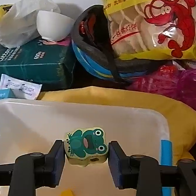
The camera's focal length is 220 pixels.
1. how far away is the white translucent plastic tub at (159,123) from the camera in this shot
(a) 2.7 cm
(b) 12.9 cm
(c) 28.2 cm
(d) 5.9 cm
c
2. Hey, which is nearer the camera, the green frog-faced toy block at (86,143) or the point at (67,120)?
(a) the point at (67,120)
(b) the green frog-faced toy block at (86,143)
b
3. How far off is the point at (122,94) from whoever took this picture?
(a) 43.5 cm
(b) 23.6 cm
a
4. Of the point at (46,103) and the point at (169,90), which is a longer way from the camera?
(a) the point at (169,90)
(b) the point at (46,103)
a
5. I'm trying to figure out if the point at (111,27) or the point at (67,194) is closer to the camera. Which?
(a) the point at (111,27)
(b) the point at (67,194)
b
